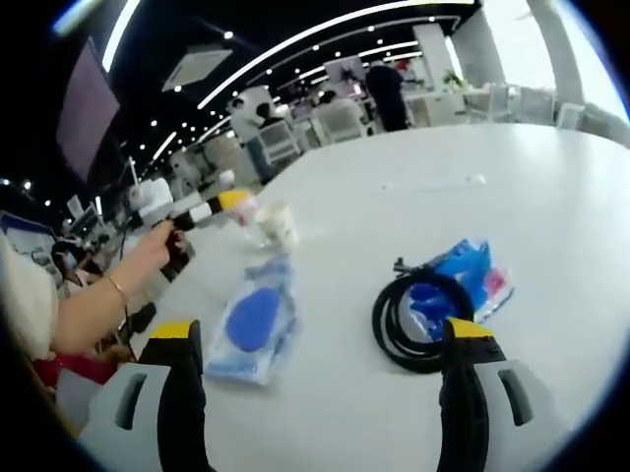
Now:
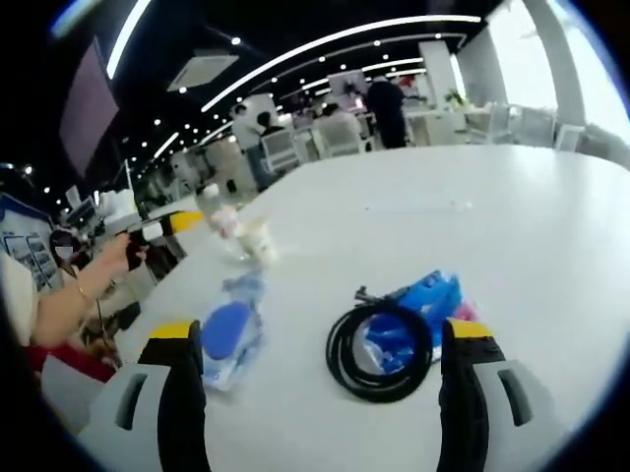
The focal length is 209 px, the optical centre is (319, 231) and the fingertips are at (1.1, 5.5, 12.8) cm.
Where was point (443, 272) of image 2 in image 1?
[470, 241]
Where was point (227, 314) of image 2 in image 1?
[254, 302]
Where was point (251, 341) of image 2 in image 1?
[285, 328]
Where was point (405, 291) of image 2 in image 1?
[441, 259]
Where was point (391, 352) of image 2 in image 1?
[434, 321]
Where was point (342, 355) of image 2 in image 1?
[387, 328]
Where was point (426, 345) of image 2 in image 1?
[468, 311]
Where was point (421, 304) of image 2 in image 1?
[455, 272]
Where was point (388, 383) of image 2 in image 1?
[435, 351]
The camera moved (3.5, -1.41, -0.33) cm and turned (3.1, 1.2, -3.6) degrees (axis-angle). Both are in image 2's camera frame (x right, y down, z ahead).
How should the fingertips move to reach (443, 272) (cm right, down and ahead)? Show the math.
Same point in image 1: (470, 241)
Lens distortion: too large to triangulate
Depth ≈ 24.9 cm
Right of the camera ≈ 17.1 cm
Down from the camera ≈ 5.7 cm
Offset = (right, down, depth) - fingertips = (17.1, 5.7, 24.9) - (1.1, 5.5, 12.8) = (16.0, 0.2, 12.1) cm
Between the fingers? no
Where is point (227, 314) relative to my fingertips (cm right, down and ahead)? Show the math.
Same point in image 1: (254, 302)
Lens distortion: too large to triangulate
Depth ≈ 28.7 cm
Right of the camera ≈ -14.4 cm
Down from the camera ≈ 12.9 cm
Offset = (right, down, depth) - fingertips = (-14.4, 12.9, 28.7) - (1.1, 5.5, 12.8) = (-15.5, 7.4, 15.9) cm
Between the fingers? no
